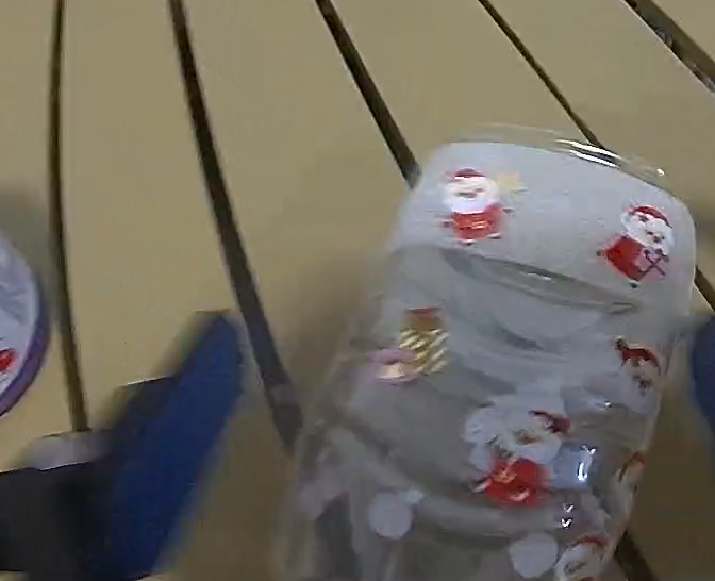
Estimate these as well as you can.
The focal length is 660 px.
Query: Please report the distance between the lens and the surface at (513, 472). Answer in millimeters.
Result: Depth: 100 millimeters.
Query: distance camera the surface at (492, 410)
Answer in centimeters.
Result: It's about 10.4 centimeters away.
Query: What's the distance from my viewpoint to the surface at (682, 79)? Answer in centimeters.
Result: Estimated at 20.3 centimeters.
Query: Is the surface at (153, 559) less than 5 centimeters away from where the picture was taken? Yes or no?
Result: no
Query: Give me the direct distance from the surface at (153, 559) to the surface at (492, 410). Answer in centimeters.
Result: They're about 5.7 centimeters apart.
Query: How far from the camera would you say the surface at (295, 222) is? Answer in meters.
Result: Its depth is about 0.198 meters.
